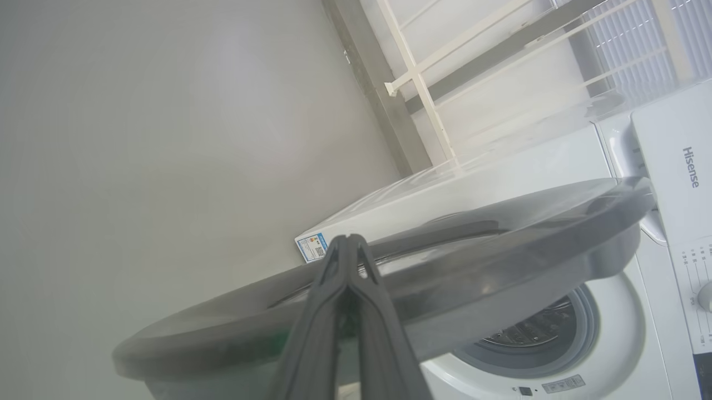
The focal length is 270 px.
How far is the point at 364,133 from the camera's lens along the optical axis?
1113 millimetres

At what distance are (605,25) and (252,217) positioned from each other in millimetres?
1096

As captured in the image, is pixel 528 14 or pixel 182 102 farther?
pixel 528 14

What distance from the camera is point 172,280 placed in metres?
0.521

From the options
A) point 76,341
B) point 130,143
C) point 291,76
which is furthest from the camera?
point 291,76

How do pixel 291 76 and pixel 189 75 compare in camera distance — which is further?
pixel 291 76

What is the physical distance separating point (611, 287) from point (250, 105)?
0.859 metres

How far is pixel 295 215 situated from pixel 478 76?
82.1cm

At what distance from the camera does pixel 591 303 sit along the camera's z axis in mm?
411

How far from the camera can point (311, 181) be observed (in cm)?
84.7

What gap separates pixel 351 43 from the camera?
3.612 ft

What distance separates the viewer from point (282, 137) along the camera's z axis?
81.7cm

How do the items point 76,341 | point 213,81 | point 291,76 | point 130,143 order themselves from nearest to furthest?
point 76,341 < point 130,143 < point 213,81 < point 291,76

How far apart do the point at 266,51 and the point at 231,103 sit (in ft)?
0.843

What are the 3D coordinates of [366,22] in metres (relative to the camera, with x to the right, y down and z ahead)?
(0.045, -0.763, 1.205)

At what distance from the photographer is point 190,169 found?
23.71 inches

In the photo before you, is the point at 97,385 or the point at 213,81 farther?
the point at 213,81

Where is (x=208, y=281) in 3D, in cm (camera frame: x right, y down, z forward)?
(-31.0, 18.8, 56.7)

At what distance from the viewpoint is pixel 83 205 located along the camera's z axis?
453mm

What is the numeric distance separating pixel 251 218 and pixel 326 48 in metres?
0.805

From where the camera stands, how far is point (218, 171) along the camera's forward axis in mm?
647

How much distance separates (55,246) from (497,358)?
2.753 feet

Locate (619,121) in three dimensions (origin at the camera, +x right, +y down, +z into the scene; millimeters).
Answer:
(308, -84, 308)
